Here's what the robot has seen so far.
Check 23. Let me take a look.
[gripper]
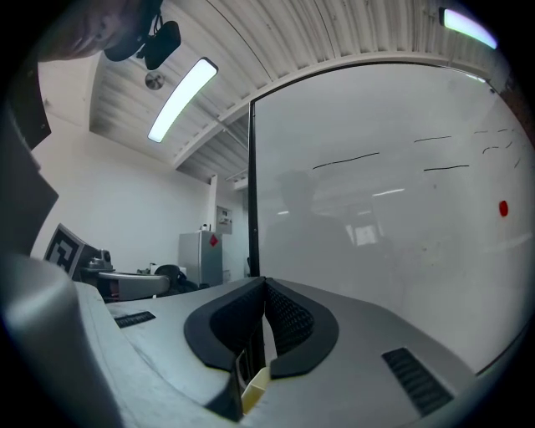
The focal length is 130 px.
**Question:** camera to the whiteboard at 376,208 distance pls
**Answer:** 6.5 inches

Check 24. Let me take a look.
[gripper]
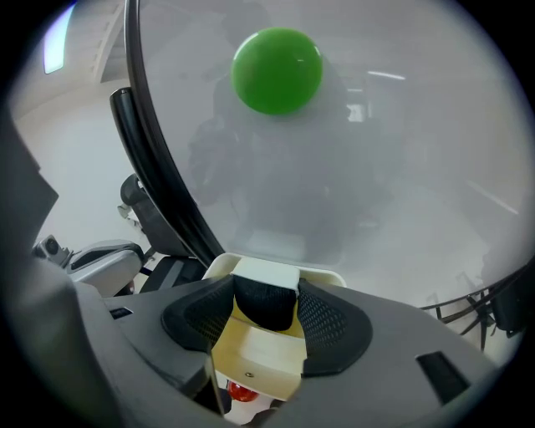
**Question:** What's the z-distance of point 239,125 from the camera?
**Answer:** 3.7 inches

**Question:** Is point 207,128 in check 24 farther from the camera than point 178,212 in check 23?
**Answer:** no

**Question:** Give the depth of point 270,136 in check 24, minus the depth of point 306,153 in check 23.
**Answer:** -6.0 inches

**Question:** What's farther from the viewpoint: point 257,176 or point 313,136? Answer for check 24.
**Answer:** point 257,176

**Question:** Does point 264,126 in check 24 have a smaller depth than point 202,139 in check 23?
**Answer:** yes

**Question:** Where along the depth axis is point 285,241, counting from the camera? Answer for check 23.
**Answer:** 8.9 inches

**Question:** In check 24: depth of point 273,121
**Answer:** 3.3 inches

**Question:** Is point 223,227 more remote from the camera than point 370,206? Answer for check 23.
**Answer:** yes

